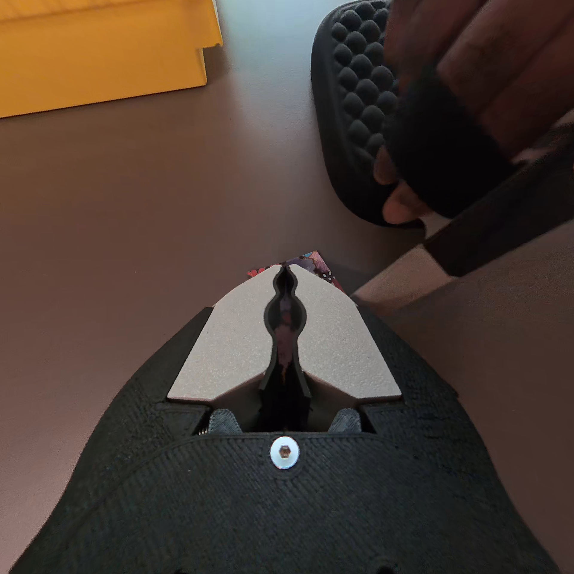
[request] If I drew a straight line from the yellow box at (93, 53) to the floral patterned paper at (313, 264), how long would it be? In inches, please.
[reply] roughly 7.5 in
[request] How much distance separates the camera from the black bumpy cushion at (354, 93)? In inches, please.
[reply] roughly 6.0 in
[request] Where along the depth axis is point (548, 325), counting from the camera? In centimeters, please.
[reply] roughly 13.6 cm
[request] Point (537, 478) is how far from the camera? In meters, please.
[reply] roughly 0.117 m
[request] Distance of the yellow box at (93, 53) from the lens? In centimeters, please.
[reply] roughly 15.0 cm
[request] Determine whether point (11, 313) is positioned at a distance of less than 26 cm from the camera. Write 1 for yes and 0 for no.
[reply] 1
